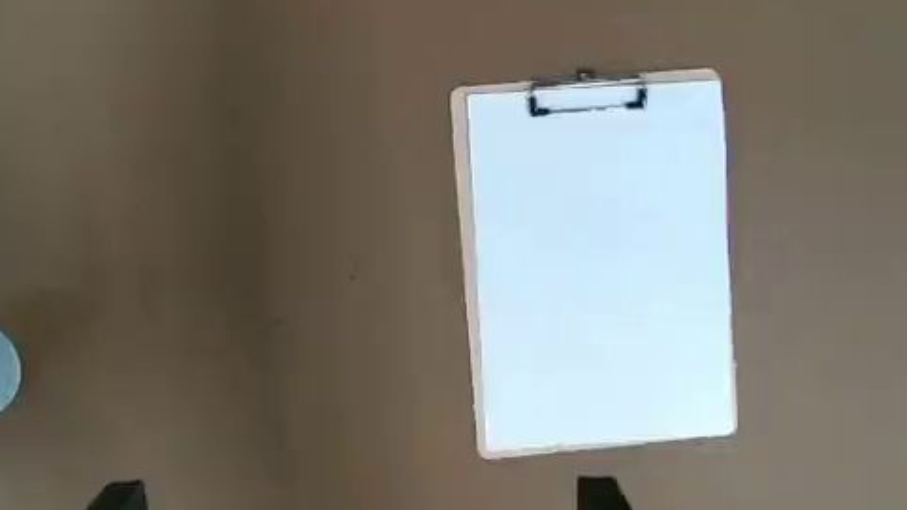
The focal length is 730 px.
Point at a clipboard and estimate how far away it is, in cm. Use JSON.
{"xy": [604, 268], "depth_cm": 60.2}
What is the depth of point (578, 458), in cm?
61.3
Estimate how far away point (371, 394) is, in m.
0.605
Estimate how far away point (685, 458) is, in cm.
61.5
